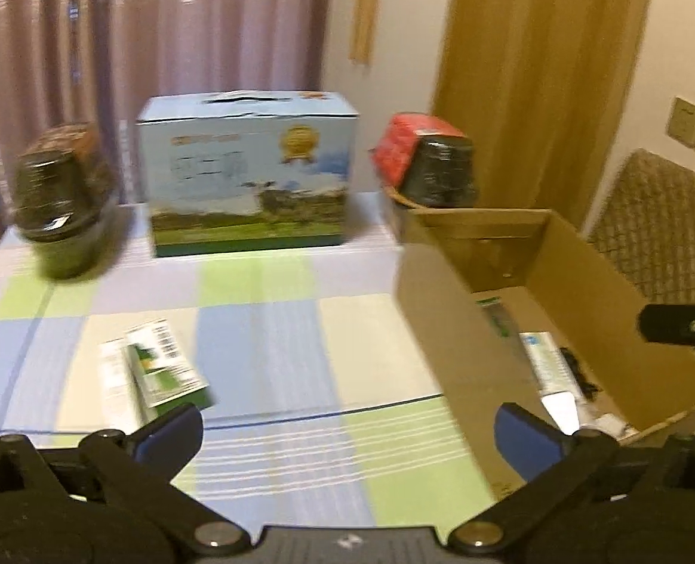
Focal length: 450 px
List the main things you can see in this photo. In view are a table with a checked cloth, an open brown box, a light blue carton, small green and white boxes, two dark-topped containers, a curtain, a chair back and black gripper jaws.
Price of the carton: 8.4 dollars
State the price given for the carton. The price of the carton is 8.4 dollars.
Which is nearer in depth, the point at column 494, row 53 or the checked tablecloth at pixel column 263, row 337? Out of the point at column 494, row 53 and the checked tablecloth at pixel column 263, row 337, closest to the camera is the checked tablecloth at pixel column 263, row 337.
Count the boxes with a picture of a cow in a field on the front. There is one box with a picture of a cow in a field.
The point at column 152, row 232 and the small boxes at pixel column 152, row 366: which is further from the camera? Comparing the small boxes at pixel column 152, row 366 and the point at column 152, row 232, the more distant object is the point at column 152, row 232.
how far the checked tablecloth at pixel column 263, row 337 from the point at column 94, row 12 In the real scene, the checked tablecloth at pixel column 263, row 337 and the point at column 94, row 12 are separated by 1282mm, point to point.
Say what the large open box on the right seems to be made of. It seems to be made of cardboard.
